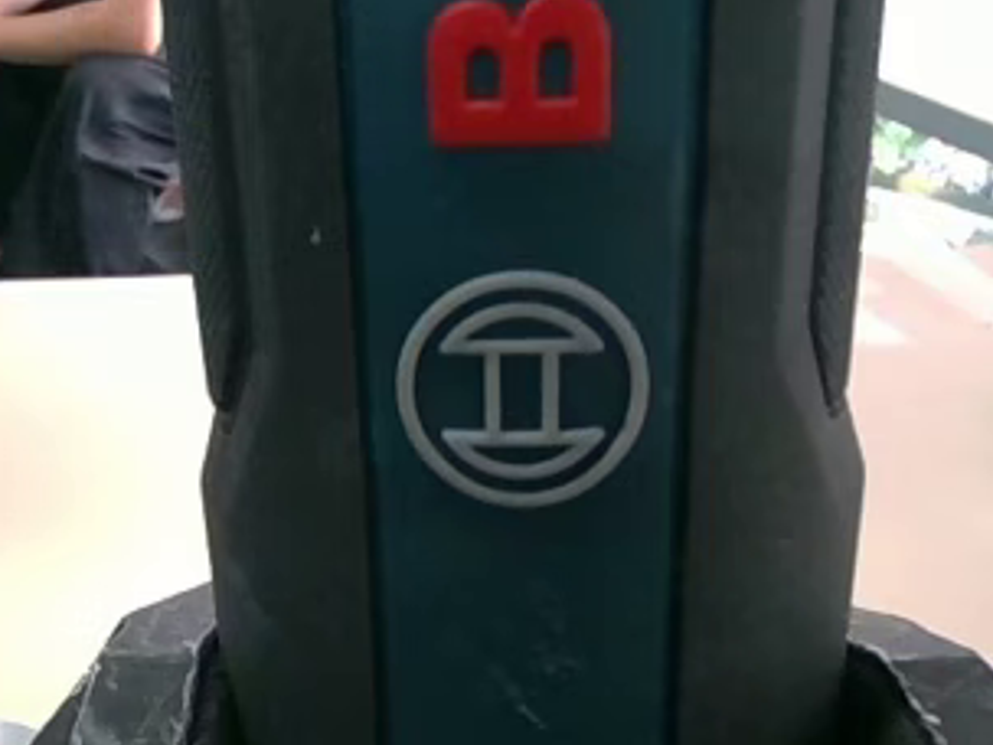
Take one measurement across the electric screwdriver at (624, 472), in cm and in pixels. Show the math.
Physical span ≈ 3.4 cm
Edges: (207, 472), (860, 472)
Span in the image = 860 − 207 = 653 px
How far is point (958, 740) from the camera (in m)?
0.068
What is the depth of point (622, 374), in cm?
6.1
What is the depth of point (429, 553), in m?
0.064
